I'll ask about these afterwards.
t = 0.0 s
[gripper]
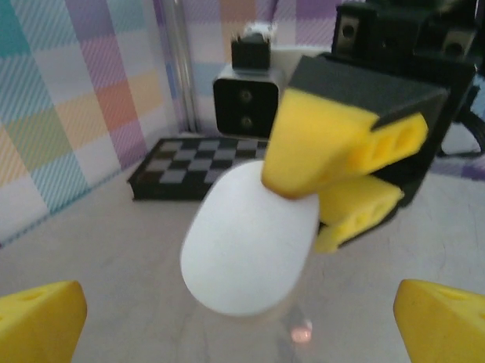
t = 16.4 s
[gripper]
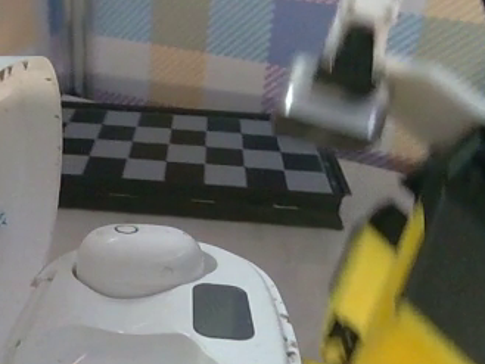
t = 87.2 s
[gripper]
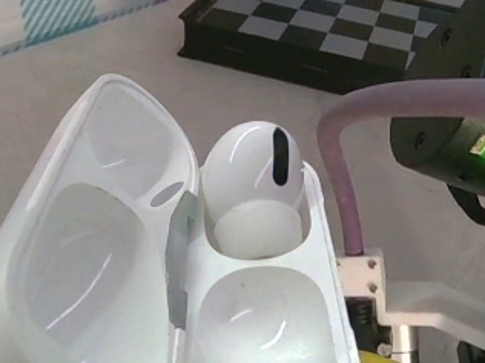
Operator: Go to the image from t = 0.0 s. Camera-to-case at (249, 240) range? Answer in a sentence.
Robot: The camera's distance to the case at (249, 240) comes out to 9.5 cm.
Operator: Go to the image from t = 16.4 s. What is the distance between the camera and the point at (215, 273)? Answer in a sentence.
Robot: The estimated depth of the point at (215, 273) from the camera is 9.2 cm.
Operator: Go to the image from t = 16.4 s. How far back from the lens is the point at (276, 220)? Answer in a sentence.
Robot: As far as I can tell, the point at (276, 220) is 57.8 cm from the camera.
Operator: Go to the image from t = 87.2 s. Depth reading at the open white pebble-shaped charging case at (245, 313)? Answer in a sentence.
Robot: The image puts the open white pebble-shaped charging case at (245, 313) at a depth of 7.1 cm.
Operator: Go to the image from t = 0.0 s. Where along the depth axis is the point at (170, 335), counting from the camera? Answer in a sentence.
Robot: The point at (170, 335) appears at a camera distance of 32.9 cm.
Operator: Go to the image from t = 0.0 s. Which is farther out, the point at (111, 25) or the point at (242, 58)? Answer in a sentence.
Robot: In terms of distance to the camera, between the point at (111, 25) and the point at (242, 58) the larger belongs to the point at (111, 25).
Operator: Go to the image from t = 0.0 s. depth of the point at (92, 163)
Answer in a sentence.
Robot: Measured from the camera, the point at (92, 163) is 61.7 cm away.
